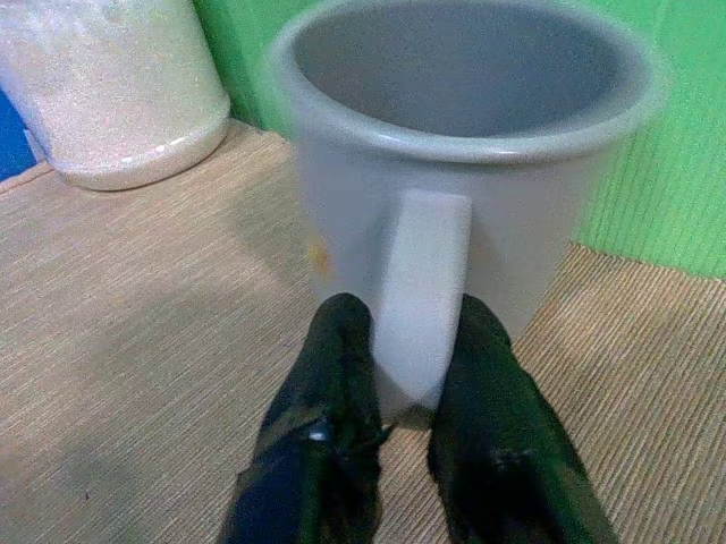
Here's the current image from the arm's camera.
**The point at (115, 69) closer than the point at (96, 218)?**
yes

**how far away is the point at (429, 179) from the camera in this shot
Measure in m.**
0.087

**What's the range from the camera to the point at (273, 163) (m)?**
0.277

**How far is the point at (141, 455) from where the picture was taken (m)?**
0.158

